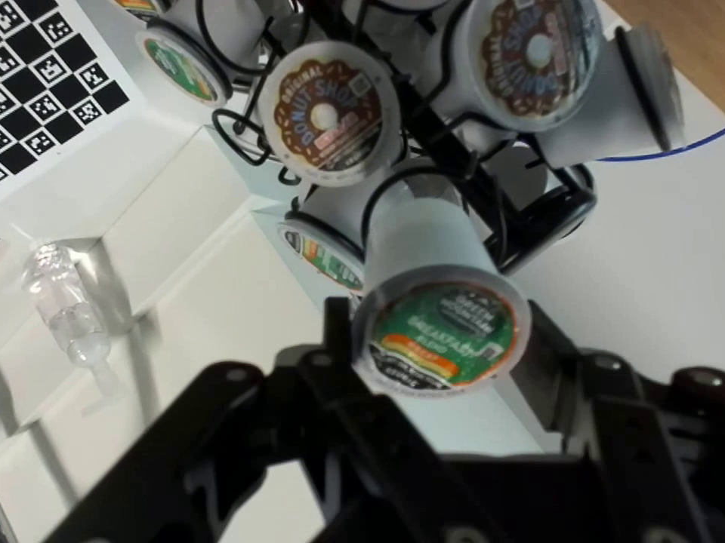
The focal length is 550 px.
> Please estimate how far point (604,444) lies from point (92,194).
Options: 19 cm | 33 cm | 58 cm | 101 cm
58 cm
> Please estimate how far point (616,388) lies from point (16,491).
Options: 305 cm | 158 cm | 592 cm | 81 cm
81 cm
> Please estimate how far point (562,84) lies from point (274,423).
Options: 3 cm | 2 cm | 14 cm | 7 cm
14 cm
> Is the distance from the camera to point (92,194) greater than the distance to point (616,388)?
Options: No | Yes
Yes
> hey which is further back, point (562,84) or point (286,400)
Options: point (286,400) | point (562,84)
point (562,84)
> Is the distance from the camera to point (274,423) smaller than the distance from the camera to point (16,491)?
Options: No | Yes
Yes
